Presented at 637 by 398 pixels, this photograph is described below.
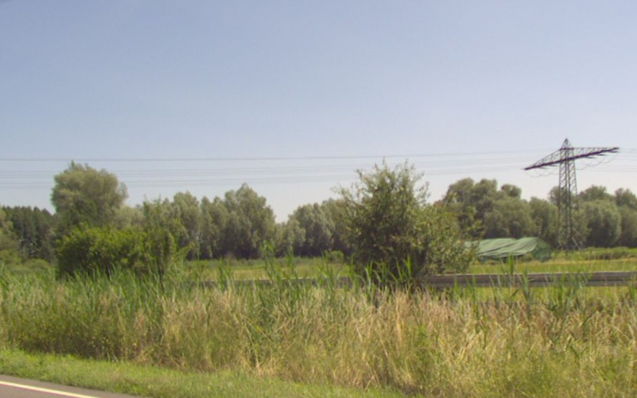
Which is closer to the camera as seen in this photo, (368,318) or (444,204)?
(368,318)

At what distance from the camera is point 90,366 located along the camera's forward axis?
10916mm

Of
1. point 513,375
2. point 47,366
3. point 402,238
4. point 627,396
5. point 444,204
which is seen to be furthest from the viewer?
point 444,204

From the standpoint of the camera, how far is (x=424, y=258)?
728 inches

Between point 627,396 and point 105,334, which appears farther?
point 105,334

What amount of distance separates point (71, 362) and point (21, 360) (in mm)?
815

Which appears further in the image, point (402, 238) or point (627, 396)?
point (402, 238)

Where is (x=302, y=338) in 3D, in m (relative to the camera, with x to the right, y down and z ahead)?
(-0.26, 2.18, 11.42)

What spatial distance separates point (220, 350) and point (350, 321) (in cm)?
213

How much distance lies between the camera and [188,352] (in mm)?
11481

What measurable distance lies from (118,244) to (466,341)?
19.6 m

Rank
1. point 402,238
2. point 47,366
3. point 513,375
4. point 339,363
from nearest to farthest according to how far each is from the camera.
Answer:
point 513,375, point 339,363, point 47,366, point 402,238

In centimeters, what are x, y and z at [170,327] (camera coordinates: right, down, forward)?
(-256, 214, 1219)

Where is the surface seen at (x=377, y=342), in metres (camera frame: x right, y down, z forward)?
(0.77, 1.81, 9.31)

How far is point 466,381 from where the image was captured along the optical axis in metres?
8.11

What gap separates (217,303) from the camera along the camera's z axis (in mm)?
11430

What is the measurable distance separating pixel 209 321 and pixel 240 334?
540 millimetres

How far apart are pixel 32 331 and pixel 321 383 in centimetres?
767

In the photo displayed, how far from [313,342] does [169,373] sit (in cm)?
213

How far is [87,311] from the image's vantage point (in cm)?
1396

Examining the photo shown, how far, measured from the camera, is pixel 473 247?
1953cm

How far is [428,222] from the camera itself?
1851cm

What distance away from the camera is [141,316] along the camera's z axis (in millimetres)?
12883
